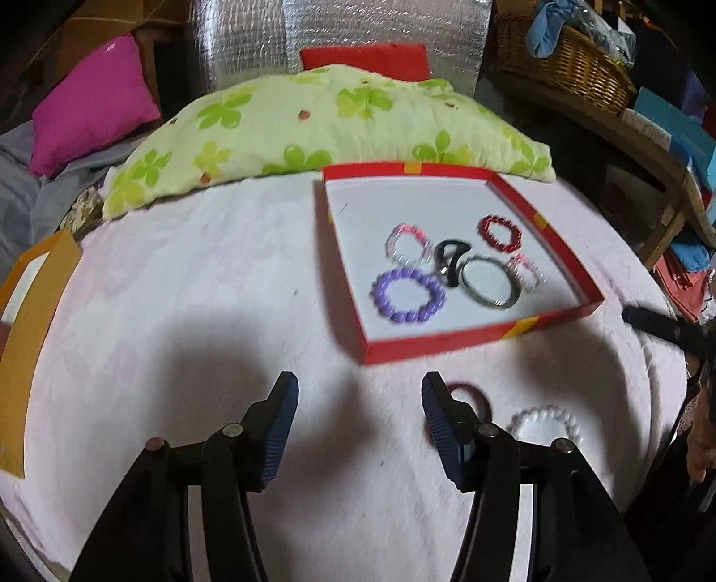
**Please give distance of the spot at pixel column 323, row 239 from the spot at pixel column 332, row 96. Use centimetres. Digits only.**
27.3

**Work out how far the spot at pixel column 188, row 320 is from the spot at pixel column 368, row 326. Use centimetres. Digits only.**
15.2

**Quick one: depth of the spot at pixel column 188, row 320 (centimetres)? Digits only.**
20.1

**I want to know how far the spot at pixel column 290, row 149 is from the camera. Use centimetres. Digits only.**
33.8

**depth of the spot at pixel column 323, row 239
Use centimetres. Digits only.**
27.1

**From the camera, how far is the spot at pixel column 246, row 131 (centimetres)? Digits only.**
31.5

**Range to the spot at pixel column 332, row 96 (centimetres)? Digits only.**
33.9

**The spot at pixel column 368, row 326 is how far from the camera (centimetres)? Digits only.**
20.2

